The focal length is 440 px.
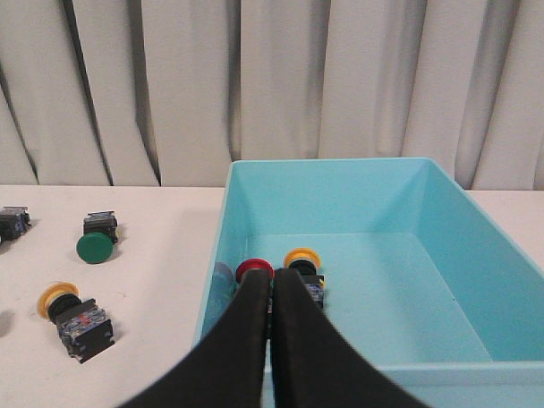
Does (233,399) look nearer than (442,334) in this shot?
Yes

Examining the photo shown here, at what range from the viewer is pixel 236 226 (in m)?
0.481

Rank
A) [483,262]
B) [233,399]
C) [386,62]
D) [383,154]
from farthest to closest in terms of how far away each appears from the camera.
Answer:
[383,154], [386,62], [483,262], [233,399]

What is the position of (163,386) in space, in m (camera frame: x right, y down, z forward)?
(-0.016, 0.026, 0.064)

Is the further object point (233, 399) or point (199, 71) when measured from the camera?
point (199, 71)

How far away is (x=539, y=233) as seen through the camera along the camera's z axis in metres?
0.577

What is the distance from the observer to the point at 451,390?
0.252 metres

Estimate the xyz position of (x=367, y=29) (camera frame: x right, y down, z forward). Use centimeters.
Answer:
(12.0, -22.0, 55.2)

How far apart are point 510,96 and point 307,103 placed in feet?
0.885

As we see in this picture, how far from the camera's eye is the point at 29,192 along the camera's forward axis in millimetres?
686

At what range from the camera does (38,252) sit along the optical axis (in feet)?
1.767

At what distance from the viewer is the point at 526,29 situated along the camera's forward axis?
0.542 m

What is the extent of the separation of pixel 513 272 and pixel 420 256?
6.75 inches

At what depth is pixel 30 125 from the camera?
2.185 feet

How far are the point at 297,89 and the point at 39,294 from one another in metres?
0.408

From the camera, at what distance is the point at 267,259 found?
51.6 cm

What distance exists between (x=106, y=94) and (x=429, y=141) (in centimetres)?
46.2

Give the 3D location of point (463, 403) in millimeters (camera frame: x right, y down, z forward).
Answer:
(110, 114, 258)

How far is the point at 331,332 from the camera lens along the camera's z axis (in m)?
0.083

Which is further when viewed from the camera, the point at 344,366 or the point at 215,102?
the point at 215,102

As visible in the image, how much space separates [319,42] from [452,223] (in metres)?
0.300

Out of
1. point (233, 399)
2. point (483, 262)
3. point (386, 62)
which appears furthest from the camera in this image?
point (386, 62)

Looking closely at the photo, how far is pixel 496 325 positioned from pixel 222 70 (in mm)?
442
